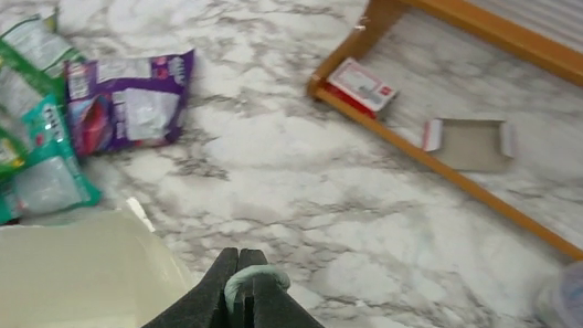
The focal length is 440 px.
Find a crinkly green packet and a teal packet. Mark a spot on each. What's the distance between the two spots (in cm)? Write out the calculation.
Crinkly green packet: pixel (17, 71), depth ≈ 49.8 cm
Teal packet: pixel (51, 184), depth ≈ 46.8 cm
Offset in the image plane ≈ 14.4 cm
Depth offset = 49.8 - 46.8 = 3.0 cm
Total distance = sqrt(offset in the image plane^2 + depth offset^2) = sqrt(14.4^2 + 3.0^2) = 14.7 cm
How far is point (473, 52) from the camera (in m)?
0.480
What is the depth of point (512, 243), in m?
0.396
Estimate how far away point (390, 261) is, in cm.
41.0
